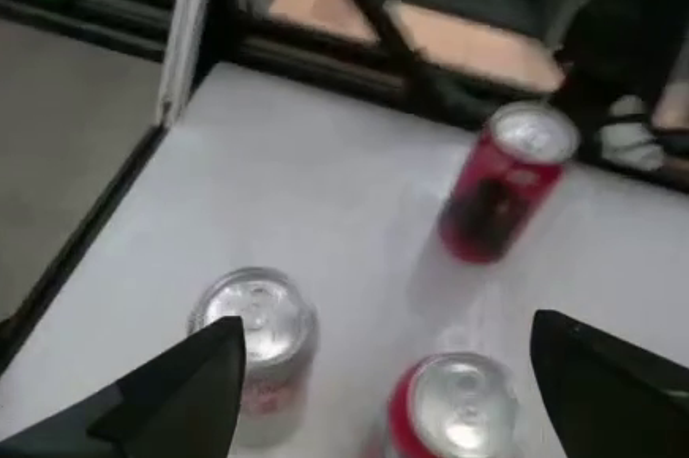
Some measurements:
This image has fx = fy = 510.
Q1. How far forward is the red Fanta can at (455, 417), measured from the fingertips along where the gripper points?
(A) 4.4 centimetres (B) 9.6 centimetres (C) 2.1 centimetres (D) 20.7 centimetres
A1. B

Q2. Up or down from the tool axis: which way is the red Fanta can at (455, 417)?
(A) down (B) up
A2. A

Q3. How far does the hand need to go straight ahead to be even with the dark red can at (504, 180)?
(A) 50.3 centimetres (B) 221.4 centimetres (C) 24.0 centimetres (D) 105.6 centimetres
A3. C

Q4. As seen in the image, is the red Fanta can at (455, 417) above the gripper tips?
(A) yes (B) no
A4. B

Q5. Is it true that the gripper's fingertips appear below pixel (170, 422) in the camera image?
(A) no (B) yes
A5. A

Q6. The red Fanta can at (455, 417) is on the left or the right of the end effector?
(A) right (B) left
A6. A

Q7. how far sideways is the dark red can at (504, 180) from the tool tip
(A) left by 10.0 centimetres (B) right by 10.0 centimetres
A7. B

